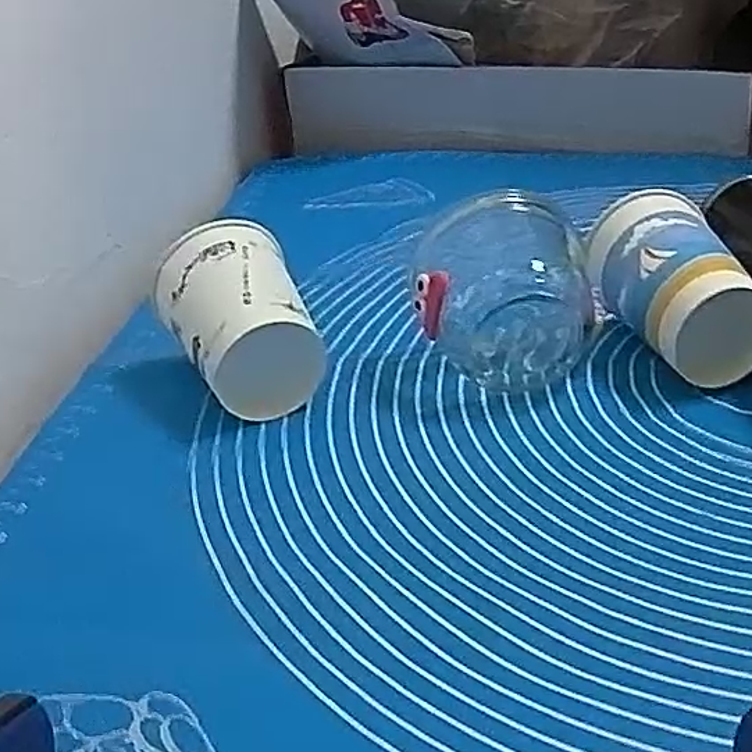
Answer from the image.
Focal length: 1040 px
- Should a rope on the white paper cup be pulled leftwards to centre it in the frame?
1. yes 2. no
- 2
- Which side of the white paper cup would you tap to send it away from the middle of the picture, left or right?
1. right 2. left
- 1
